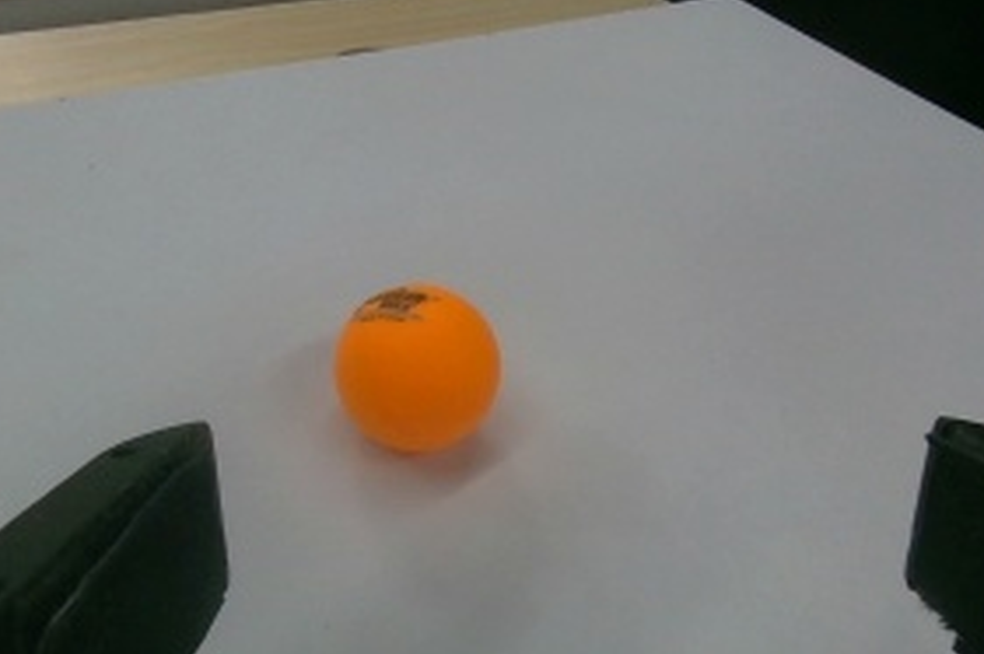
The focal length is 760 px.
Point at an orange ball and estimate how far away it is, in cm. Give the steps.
Pixel: (414, 347)
Edge pixels: (418, 285), (418, 449)
Apparent size = 449 − 285 = 164 px
Real size ≈ 3.8 cm
Depth = focal length × real size / apparent size = 760 × 3.8 / 164 = 17.6 cm
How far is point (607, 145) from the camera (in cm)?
32.0
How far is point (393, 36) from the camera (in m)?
0.40
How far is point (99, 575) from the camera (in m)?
0.07
